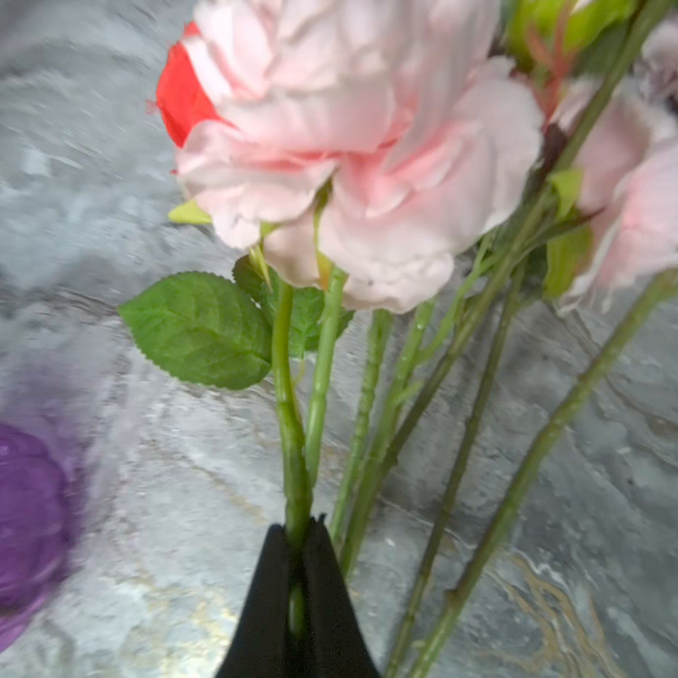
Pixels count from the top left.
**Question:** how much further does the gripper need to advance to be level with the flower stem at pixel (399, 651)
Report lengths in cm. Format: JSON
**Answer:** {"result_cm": 2.0}

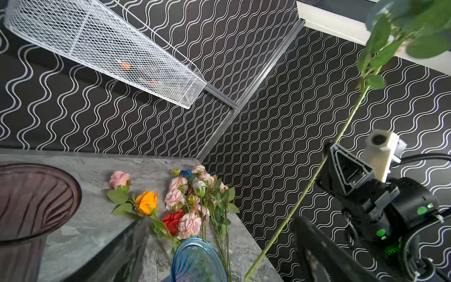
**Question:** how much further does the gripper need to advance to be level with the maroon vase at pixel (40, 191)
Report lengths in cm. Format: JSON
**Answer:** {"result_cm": 8.7}

